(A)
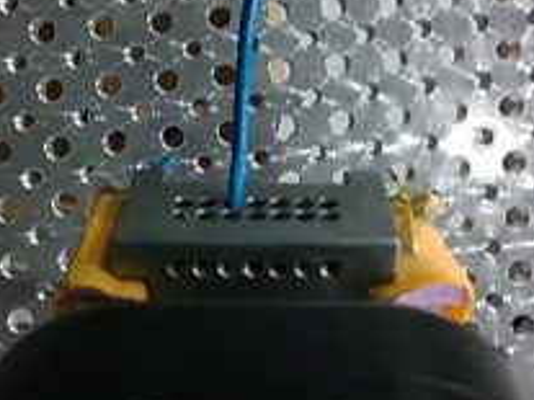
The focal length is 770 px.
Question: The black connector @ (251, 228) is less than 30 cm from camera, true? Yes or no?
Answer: Yes.

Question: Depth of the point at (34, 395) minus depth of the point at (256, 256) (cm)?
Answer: Around -3.8 cm.

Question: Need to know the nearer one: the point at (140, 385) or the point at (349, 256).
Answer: The point at (140, 385).

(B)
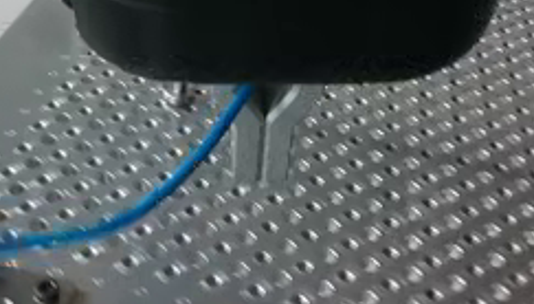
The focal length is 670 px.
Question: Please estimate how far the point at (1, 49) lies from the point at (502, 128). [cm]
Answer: Around 32.1 cm.

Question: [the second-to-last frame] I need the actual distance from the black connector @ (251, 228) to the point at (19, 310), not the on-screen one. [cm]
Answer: Around 18.9 cm.

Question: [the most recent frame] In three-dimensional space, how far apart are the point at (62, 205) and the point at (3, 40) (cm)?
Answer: Around 16.0 cm.

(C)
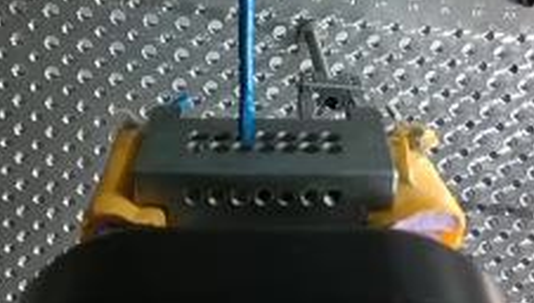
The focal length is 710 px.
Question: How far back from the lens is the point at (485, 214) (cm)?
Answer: Around 52.2 cm.

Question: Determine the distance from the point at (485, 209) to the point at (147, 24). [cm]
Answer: Around 27.4 cm.

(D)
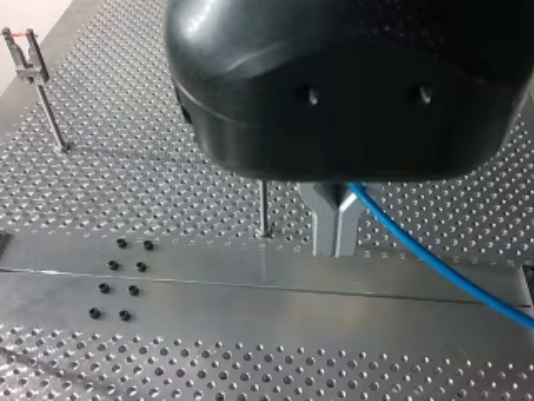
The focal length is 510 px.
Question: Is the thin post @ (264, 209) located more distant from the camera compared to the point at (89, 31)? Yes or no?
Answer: No.

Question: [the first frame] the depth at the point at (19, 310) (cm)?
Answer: Around 28.2 cm.

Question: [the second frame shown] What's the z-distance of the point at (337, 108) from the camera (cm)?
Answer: Around 41.9 cm.

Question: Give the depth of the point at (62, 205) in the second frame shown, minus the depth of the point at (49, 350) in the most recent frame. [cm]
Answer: -16.4 cm.

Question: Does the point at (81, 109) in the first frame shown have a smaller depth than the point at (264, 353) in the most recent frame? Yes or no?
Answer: Yes.

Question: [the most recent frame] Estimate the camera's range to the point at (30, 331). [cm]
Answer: Around 50.9 cm.

